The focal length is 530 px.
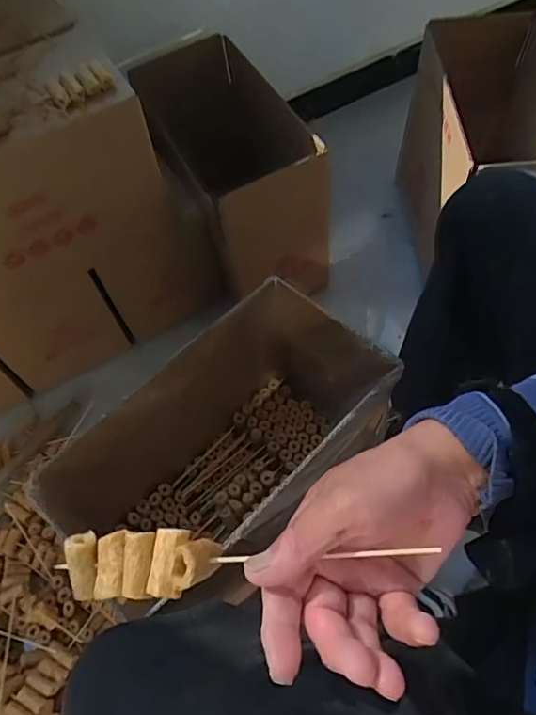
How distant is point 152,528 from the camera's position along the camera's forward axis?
741mm

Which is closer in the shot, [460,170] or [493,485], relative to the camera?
[493,485]

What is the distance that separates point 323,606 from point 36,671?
593 mm

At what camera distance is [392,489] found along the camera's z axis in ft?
0.886

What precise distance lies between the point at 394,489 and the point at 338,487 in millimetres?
29

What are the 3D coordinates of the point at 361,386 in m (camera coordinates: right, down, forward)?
(0.118, 0.036, 0.662)

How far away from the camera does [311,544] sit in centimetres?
26.5

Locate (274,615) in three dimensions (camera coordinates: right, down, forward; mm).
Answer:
(3, 130, 265)

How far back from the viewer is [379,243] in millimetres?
1092

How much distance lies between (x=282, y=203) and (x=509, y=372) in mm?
446

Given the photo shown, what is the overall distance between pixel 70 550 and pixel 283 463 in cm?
48.0

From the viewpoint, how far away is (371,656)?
0.244 m

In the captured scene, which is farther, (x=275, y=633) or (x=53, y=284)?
(x=53, y=284)

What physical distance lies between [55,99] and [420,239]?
2.619 ft

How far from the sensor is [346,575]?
28.2cm

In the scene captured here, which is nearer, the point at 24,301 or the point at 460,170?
the point at 24,301

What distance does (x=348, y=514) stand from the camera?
267 millimetres

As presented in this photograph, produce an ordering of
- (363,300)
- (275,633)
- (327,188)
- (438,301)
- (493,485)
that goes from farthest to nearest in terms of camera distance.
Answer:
1. (363,300)
2. (327,188)
3. (438,301)
4. (493,485)
5. (275,633)

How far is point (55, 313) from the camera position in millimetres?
849

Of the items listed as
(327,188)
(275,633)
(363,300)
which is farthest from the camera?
(363,300)

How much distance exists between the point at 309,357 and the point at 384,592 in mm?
486

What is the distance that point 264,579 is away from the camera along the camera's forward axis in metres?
0.267

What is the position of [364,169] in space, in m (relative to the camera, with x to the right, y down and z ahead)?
(0.248, -0.483, 1.358)
